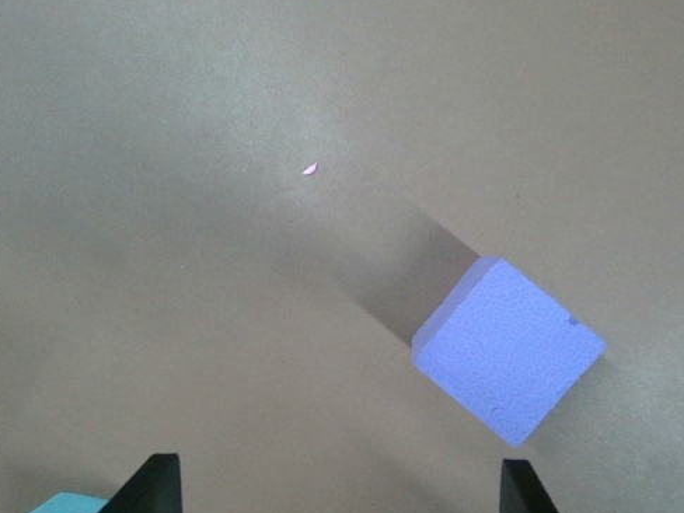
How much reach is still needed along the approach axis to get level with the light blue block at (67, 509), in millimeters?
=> 127 millimeters.
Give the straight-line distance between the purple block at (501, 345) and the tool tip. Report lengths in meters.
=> 0.099 meters.
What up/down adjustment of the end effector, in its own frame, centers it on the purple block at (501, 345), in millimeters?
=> Up 29 millimeters.
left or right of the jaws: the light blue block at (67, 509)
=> Left.
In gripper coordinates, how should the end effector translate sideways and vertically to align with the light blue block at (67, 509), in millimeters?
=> Left 160 millimeters, down 76 millimeters.
